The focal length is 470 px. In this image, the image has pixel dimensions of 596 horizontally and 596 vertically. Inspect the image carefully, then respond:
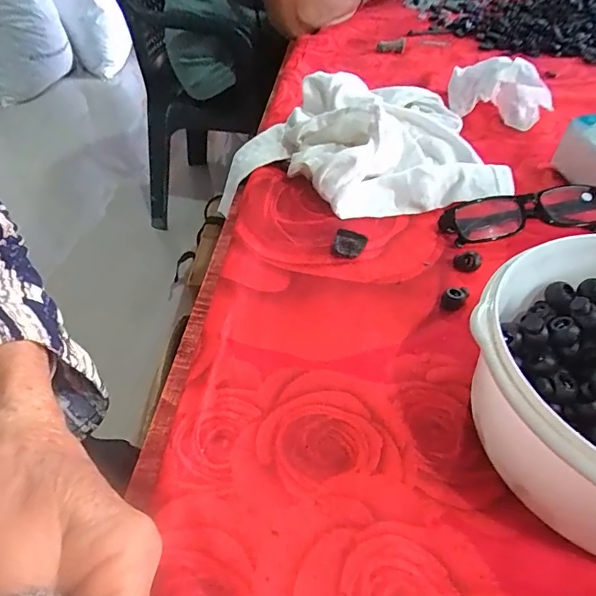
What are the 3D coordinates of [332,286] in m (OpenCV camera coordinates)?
(0.024, -0.008, 0.335)

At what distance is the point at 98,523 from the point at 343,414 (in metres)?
0.139

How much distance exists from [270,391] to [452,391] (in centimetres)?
10.7

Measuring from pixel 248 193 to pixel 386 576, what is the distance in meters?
0.315

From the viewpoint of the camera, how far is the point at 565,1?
67.0 cm

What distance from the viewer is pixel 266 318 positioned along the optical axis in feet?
1.038

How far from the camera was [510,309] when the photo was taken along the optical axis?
0.889 feet

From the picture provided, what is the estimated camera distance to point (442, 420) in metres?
0.262

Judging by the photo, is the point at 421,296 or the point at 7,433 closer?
the point at 7,433

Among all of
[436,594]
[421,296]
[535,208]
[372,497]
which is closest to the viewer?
[436,594]

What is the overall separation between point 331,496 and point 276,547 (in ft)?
0.116

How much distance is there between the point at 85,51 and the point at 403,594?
2.186m

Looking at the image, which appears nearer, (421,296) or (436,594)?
(436,594)

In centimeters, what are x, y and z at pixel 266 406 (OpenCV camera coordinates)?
(-1.8, 6.2, 26.7)

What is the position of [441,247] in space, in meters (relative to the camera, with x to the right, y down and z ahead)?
(0.113, -0.040, 0.367)

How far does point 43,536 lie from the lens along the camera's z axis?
0.150m

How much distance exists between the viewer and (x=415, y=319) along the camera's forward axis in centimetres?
31.6

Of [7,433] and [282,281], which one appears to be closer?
[7,433]

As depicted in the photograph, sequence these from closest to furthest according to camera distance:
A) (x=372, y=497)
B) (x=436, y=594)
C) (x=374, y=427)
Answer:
(x=436, y=594) → (x=372, y=497) → (x=374, y=427)

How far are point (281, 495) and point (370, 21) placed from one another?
801 mm

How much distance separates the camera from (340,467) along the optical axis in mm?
239

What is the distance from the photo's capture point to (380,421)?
0.850 ft

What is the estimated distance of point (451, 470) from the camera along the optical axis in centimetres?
24.2
